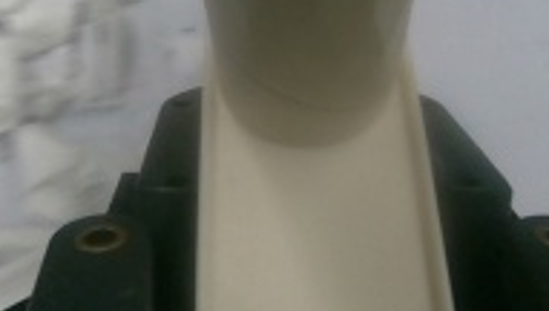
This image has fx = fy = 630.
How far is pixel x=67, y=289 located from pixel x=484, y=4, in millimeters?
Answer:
199 millimeters
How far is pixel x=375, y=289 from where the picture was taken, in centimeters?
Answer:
7 centimeters
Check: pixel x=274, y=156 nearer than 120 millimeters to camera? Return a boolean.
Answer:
true
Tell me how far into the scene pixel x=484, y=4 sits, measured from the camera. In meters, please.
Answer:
0.22 meters
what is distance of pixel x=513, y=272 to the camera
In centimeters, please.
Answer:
7 centimeters
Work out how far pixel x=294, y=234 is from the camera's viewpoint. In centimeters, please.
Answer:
8 centimeters
